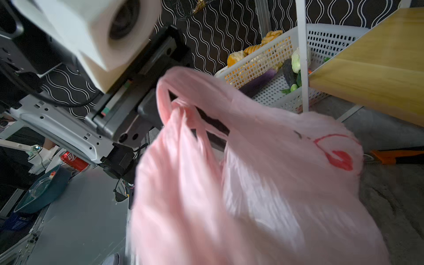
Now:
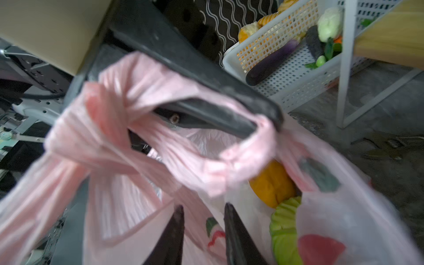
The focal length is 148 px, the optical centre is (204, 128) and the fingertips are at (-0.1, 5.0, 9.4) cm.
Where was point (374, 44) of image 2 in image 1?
[322, 81]
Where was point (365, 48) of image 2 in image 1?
[317, 83]
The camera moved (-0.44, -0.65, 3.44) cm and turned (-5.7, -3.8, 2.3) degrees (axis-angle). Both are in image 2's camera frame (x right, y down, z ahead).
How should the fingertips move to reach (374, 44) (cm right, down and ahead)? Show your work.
Match in image 1: (322, 81)
Lens distortion: small
With the camera's turn undone = (322, 81) rotated by (5.7, 3.8, -2.3) degrees = (342, 55)
Disparity in x = 342 − 374 = -32 px
Pixels from centre = 342 − 204 = 138 px
Depth = (focal length × move right − pixels from centre × move ahead) / disparity = (148 × (-0.44) − 138 × 3.44) / (-32) = (-65.12 − 474.72) / (-32) = -539.84 / (-32) = 16.9 cm
Right of the camera ≈ 19.5 cm
Down from the camera ≈ -9.0 cm
From the fingertips = (right, down, depth) − fingertips = (19.5, -9.0, 16.9) − (-0.1, 5.0, 9.4) = (19.6, -14.0, 7.5) cm
Between the fingers? no
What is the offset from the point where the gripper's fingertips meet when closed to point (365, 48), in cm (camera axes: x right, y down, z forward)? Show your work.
Match in image 1: (317, 83)
Lens distortion: small
With the camera's turn undone = (317, 83) rotated by (5.7, 3.8, -2.3) degrees = (336, 58)
Disparity in x = 336 − 365 = -29 px
Pixels from centre = 336 − 204 = 132 px
Depth = (focal length × move right − pixels from centre × move ahead) / disparity = (148 × (-0.44) − 132 × 3.44) / (-29) = (-65.12 − 454.08) / (-29) = -519.2 / (-29) = 17.9 cm
Right of the camera ≈ 19.5 cm
Down from the camera ≈ -9.1 cm
From the fingertips = (right, down, depth) − fingertips = (19.5, -9.1, 17.9) − (-0.1, 5.0, 9.4) = (19.6, -14.1, 8.5) cm
Between the fingers? no
